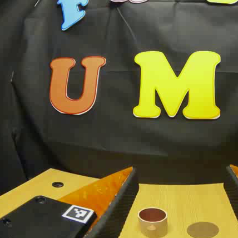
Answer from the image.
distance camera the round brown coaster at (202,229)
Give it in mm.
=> 417 mm
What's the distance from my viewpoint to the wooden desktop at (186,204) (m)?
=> 0.581 m
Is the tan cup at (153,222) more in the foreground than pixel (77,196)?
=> nope
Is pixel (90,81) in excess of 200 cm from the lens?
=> nope
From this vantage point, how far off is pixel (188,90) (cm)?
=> 72.2 cm
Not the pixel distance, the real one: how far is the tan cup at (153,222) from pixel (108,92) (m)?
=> 0.659 m
